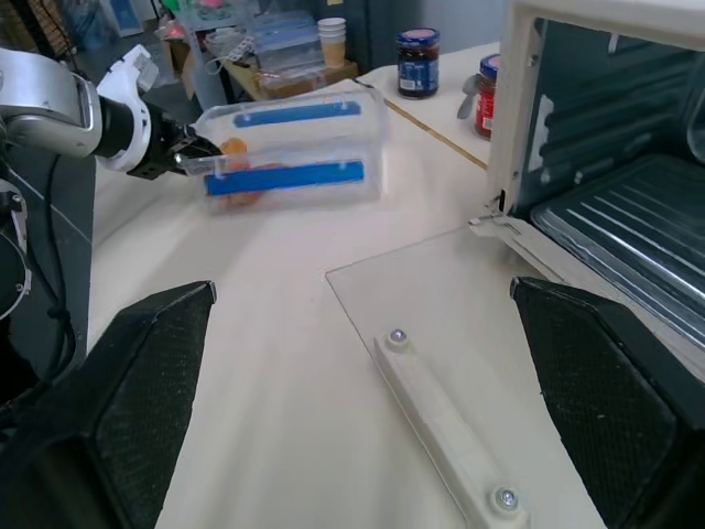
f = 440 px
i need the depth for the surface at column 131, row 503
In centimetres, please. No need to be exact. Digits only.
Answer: 6
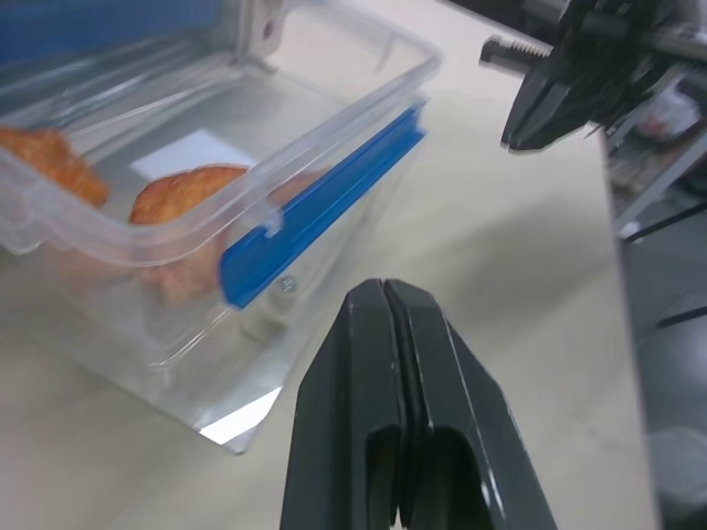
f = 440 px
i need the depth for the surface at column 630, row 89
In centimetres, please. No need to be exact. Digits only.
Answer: 21
